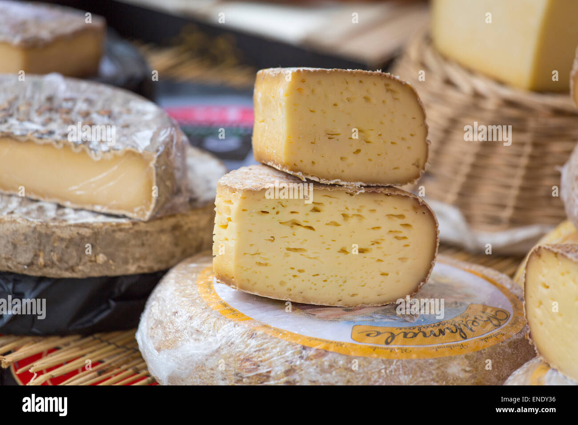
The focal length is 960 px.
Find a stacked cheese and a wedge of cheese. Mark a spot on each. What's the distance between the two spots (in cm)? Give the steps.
Stacked cheese: pixel (327, 191), depth ~ 64.2 cm
Wedge of cheese: pixel (320, 240), depth ~ 65.2 cm
Offset in the image plane ~ 3.3 cm
Depth offset = 65.2 - 64.2 = 1.0 cm
Distance = sqrt(offset in the image plane**2 + depth offset**2) = sqrt(3.3**2 + 1.0**2) = 3.4 cm
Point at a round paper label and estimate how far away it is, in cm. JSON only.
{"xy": [387, 326], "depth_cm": 63.9}
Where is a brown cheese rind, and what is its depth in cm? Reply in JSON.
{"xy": [281, 361], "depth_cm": 61.1}
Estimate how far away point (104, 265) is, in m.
0.721
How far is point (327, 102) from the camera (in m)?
0.636
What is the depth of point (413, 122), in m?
0.652
